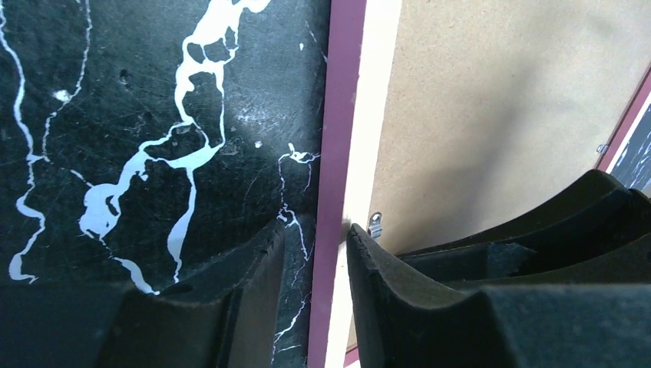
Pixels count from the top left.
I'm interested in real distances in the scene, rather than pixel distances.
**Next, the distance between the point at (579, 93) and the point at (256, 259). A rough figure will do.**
11 in

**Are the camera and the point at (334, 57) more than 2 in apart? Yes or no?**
Yes

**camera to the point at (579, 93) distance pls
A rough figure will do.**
10 in

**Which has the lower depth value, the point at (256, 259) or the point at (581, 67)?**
The point at (256, 259)

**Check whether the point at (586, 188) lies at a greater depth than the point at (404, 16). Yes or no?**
Yes

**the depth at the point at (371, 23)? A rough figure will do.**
4 in

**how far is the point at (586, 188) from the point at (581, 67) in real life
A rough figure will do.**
4 in

